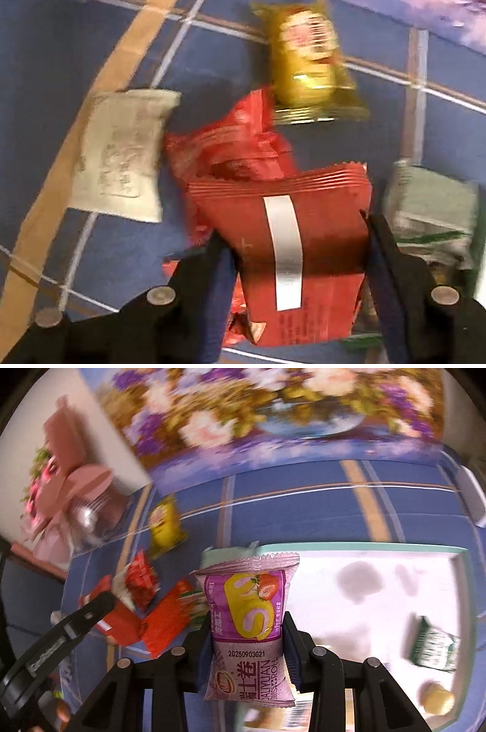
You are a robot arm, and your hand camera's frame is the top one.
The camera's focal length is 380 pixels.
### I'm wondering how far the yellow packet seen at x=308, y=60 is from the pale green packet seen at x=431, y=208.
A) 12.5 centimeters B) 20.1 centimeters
A

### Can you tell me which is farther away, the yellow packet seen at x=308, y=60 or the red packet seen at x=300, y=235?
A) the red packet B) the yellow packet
B

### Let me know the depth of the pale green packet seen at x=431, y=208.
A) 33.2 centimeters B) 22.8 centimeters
B

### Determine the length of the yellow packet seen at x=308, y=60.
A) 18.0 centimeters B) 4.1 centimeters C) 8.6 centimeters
C

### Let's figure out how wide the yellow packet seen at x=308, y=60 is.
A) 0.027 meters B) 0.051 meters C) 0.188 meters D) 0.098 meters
B

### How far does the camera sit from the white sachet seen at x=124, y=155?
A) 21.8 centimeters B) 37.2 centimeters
A

